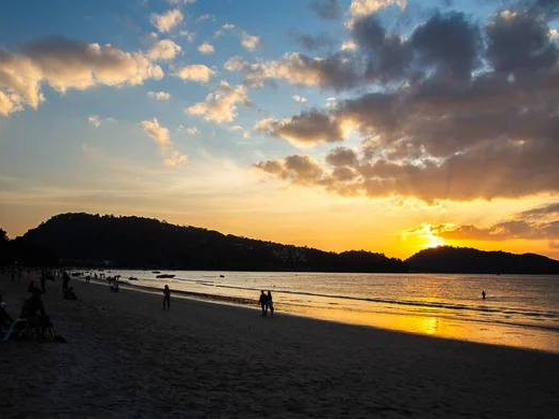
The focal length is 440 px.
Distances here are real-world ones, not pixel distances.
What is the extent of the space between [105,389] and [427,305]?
52.4m

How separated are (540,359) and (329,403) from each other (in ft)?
41.8

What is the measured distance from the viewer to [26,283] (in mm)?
62858

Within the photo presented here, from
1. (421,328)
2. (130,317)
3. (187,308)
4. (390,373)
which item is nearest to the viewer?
(390,373)

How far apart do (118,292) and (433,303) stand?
1662 inches

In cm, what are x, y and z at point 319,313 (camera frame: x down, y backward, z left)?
(922, -3870, -359)

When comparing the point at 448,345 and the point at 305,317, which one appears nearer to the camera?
the point at 448,345

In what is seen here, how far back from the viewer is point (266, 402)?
29.4ft

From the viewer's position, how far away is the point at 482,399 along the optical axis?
10.7 m

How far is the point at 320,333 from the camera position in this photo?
2264 cm

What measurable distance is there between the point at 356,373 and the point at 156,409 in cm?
681

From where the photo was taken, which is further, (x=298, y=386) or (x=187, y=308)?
(x=187, y=308)

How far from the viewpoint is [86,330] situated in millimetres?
17536

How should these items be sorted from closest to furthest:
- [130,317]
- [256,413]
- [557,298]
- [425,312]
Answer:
[256,413] < [130,317] < [425,312] < [557,298]

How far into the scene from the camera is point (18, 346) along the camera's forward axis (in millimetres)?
12738

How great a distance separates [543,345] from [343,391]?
56.3 ft

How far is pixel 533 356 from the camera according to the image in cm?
1822

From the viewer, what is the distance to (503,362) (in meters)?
16.4

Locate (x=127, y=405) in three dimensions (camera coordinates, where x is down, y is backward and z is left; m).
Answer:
(3.52, -7.94, 2.72)

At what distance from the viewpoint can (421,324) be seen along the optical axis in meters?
31.5

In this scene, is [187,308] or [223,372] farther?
[187,308]

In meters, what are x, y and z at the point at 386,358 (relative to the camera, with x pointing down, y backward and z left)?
(5.55, -16.15, -3.98)

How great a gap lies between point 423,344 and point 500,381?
779cm
